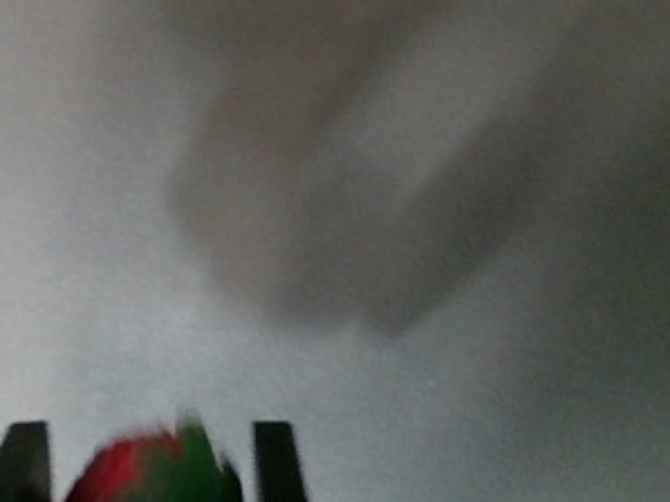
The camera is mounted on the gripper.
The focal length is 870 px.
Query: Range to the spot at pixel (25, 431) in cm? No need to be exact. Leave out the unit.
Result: 15
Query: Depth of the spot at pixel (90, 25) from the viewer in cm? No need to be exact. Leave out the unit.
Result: 14
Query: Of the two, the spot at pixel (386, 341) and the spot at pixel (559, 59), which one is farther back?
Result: spot at pixel (386, 341)
